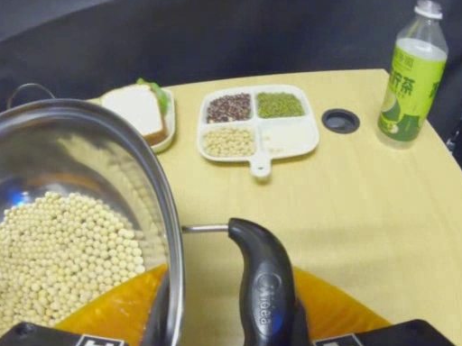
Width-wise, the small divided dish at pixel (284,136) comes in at 16.6 centimetres.
